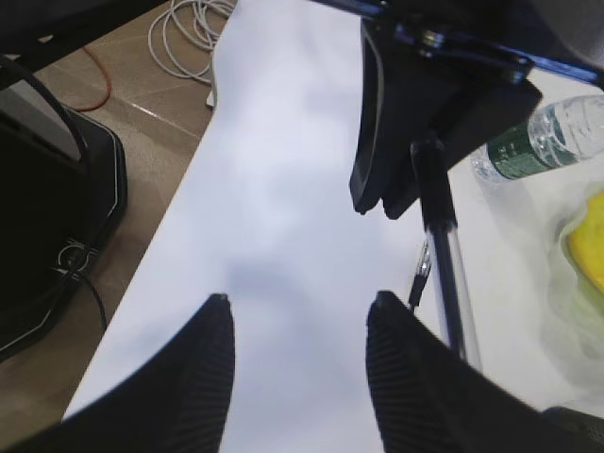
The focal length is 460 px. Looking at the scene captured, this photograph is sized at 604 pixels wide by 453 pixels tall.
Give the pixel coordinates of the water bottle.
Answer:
[547, 137]

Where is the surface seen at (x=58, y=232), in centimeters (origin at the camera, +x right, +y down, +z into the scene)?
(-45.3, 4.5, 86.3)

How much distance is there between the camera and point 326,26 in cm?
48.6

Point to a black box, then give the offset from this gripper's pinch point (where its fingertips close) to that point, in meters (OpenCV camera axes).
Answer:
(57, 189), offset (-0.454, -0.060, 0.740)

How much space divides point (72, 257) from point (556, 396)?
2.637 ft

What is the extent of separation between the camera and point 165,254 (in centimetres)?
38.5

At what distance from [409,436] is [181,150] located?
1148 mm

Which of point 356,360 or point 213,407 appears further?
point 356,360

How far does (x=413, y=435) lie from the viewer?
0.261 ft

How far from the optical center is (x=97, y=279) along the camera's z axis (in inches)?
41.29

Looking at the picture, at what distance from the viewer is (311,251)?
434 mm

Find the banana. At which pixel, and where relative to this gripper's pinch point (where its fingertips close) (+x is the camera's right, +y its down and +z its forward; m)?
[590,249], offset (0.317, 0.020, 0.394)

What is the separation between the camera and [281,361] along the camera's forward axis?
0.406 meters

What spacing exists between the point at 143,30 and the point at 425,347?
128.9 centimetres

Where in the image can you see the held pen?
[445,274]

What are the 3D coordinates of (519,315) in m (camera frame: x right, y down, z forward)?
(0.237, 0.118, 0.513)

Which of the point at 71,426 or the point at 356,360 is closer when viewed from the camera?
the point at 71,426

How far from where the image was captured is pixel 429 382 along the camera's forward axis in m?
0.077

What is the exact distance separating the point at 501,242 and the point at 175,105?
0.915 m

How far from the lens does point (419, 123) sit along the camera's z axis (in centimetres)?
16.6

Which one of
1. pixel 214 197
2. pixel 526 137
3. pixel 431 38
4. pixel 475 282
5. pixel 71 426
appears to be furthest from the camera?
pixel 475 282
